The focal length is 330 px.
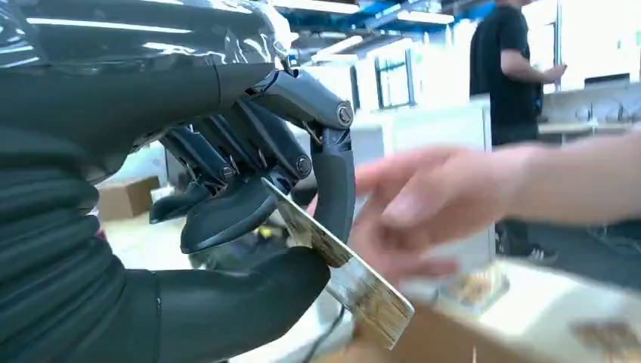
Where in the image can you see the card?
(343,276)

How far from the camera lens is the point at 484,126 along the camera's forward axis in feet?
1.52

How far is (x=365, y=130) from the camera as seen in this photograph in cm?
38.3
